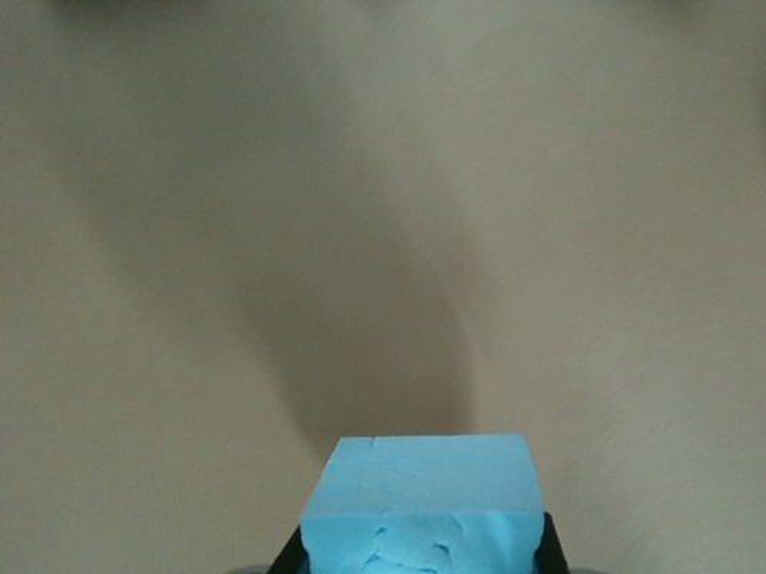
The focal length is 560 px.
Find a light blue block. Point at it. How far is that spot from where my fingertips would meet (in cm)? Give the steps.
Where the fingertips would meet: at (427, 559), depth ~ 16.4 cm
Light blue block: at (421, 526), depth ~ 12.8 cm
Forward = object depth - fingertip depth = 12.8 - 16.4 = -3.6 cm
Right of the fingertips ~ 0.1 cm
Down from the fingertips ~ -2.2 cm
Straight-line distance = sqrt(forward**2 + right**2 + down**2) = sqrt((-3.6)**2 + 0.1**2 + (-2.2)**2) = 4.2 cm
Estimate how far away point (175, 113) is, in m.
0.218
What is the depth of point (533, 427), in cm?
23.9
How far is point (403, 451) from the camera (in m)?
0.165
